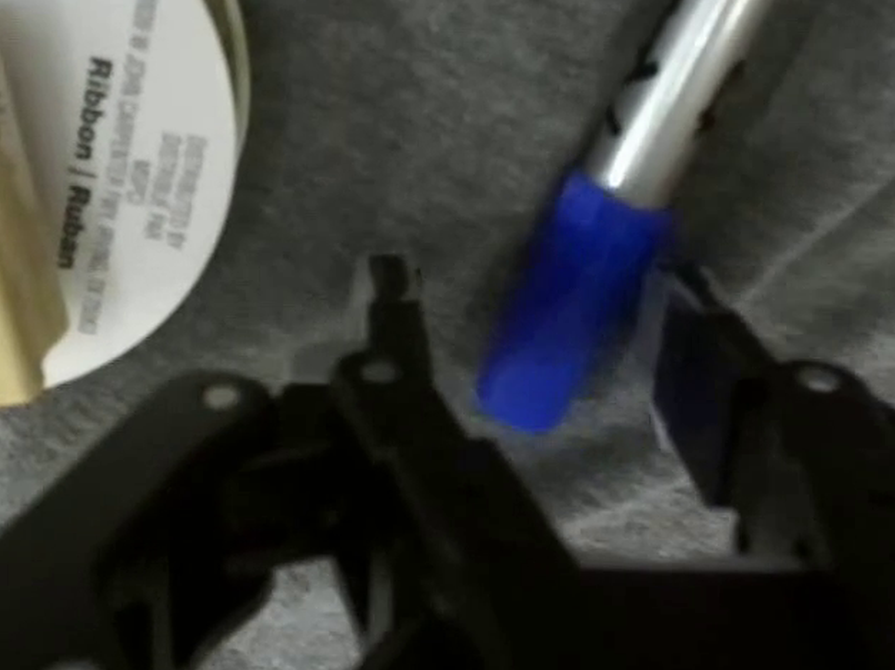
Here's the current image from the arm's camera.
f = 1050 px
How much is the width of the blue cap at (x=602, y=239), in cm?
My estimate is 2.0 cm.
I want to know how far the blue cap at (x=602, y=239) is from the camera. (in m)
0.169 m from the camera.
